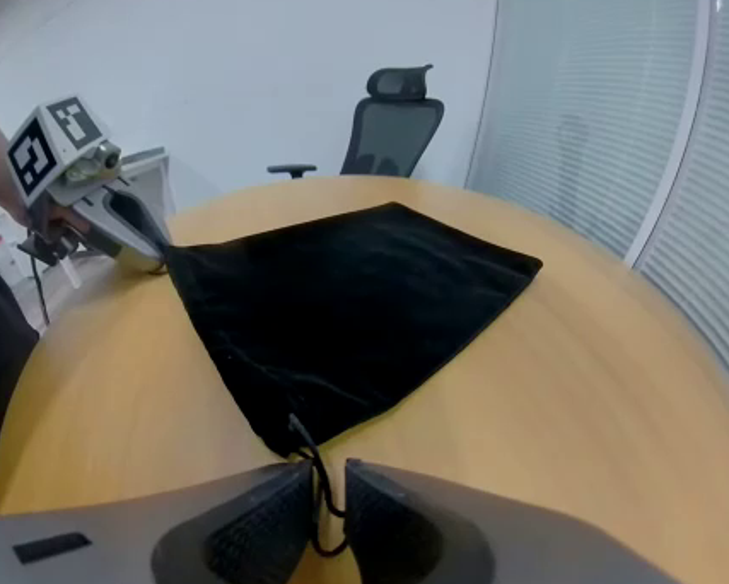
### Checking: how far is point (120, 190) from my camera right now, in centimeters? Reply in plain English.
The estimated depth of point (120, 190) from the camera is 19.1 centimeters.

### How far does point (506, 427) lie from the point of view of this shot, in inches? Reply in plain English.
Relative to the camera, point (506, 427) sits at a depth of 4.9 inches.

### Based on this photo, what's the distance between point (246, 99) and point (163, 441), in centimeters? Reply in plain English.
The segment joining point (246, 99) and point (163, 441) has a length of 176.2 centimeters.

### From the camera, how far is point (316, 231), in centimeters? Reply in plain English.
The depth of point (316, 231) is 31.0 centimeters.

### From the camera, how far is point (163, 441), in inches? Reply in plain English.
Measured from the camera, point (163, 441) is 3.5 inches away.

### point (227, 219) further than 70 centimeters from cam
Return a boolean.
False

